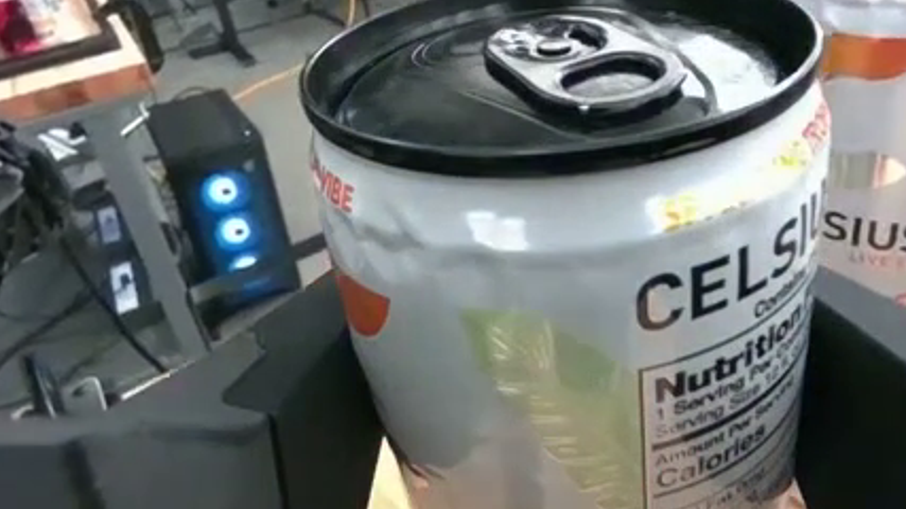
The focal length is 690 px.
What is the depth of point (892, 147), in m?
0.131
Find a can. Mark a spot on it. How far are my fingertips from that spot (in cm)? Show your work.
Where the fingertips would meet: pixel (588, 276), depth ≈ 10.9 cm
Can: pixel (578, 242), depth ≈ 6.0 cm
Forward = object depth − fingertip depth = 6.0 − 10.9 = -4.9 cm
Right of the fingertips ≈ -0.6 cm
Down from the fingertips ≈ -1.1 cm
Distance = √(forward² + right² + down²) = √((-4.9)² + (-0.6)² + (-1.1)²) = 5.1 cm
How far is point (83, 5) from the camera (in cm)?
149.0
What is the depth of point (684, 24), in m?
0.086
